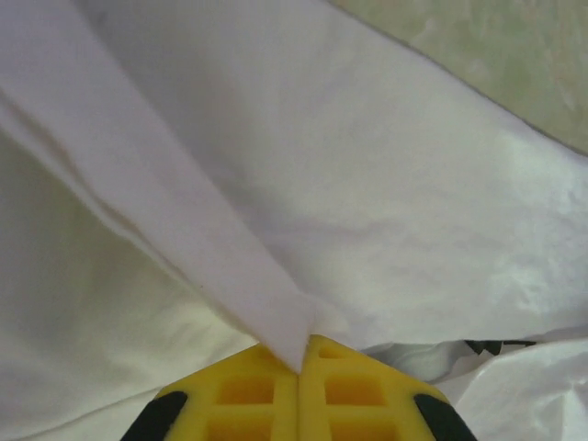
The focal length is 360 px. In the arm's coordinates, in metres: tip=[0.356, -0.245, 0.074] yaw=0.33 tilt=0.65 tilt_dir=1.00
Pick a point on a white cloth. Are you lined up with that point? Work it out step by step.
White cloth: pixel (276, 230)
Spot straight below the gripper: (225, 278)
Error right in the picture ≈ 0.022 m
Error up in the picture ≈ 0.018 m
Picture right, in the arm's axes = (cos(yaw), sin(yaw)) = (cos(0.33), sin(0.33)) = (0.946, 0.324)
Picture up, in the arm's axes = (-sin(yaw), cos(yaw)) = (-0.324, 0.946)
Move = error right × picture right + error up × picture up = 0.022 × (0.946, 0.324) + 0.018 × (-0.324, 0.946) = (0.015, 0.024) m
Target = tip + move = (0.356, -0.245) + (0.015, 0.024) = (0.371, -0.221) m
Length of the move = √(0.015² + 0.024²) = 0.028 m
Lined up (within 0.02 m)? 0.028 ≥ 0.02, so no
